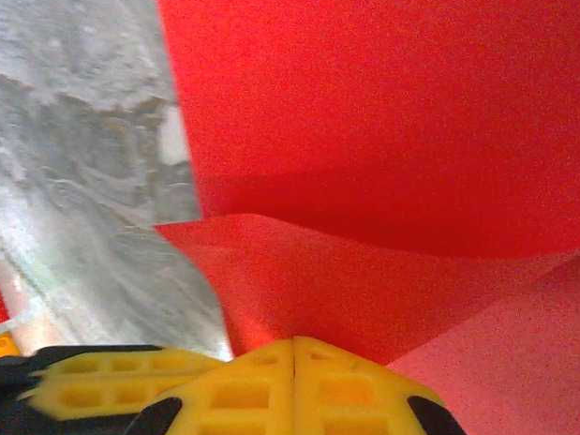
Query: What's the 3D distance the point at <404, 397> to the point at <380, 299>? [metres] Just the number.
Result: 0.020
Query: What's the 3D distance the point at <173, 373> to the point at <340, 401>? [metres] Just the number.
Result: 0.061
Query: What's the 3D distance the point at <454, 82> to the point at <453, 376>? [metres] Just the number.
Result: 0.061
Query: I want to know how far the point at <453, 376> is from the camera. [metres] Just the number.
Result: 0.080
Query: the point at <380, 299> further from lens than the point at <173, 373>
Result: no
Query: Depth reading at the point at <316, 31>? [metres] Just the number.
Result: 0.072
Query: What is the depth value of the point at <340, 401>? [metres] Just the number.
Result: 0.072
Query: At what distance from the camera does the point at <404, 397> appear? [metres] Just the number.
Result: 0.062
